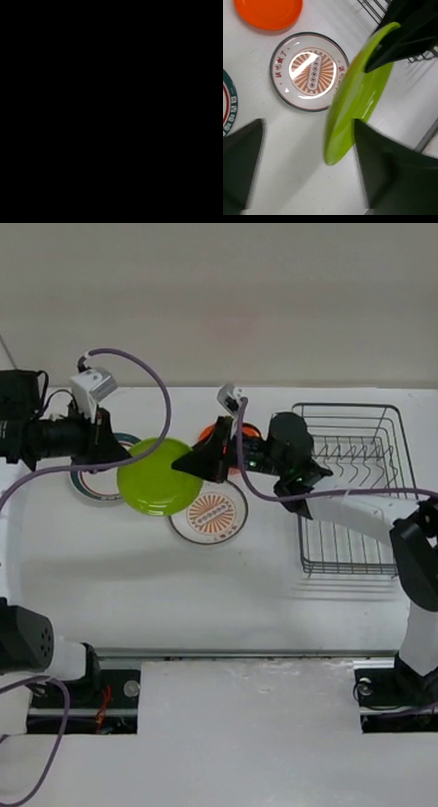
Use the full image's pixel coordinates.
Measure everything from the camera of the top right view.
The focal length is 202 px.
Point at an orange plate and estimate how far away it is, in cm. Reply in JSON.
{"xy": [268, 0], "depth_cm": 45.3}
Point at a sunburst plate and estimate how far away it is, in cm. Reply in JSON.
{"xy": [309, 71], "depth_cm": 45.0}
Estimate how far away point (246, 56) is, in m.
0.427
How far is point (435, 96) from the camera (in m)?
0.522
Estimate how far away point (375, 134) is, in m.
0.106
